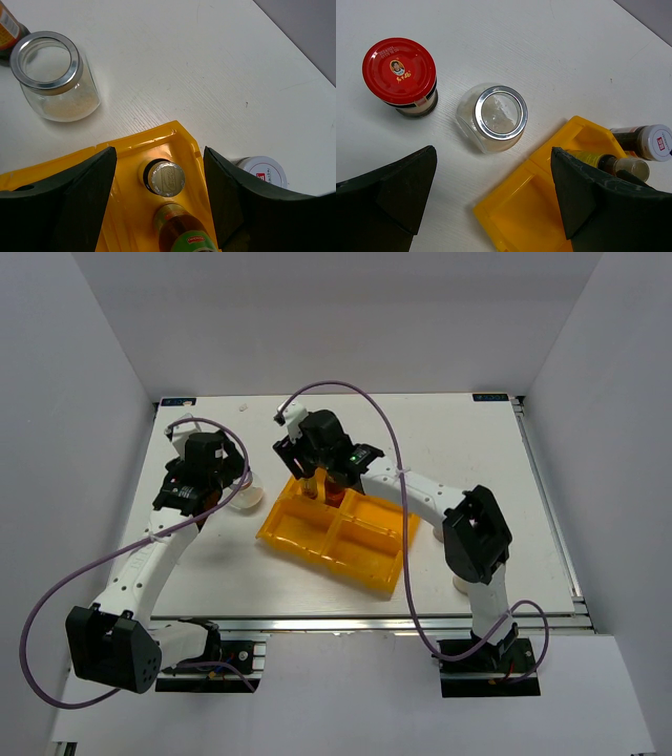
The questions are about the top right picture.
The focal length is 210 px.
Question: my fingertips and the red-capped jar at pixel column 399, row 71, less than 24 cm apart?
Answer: Yes

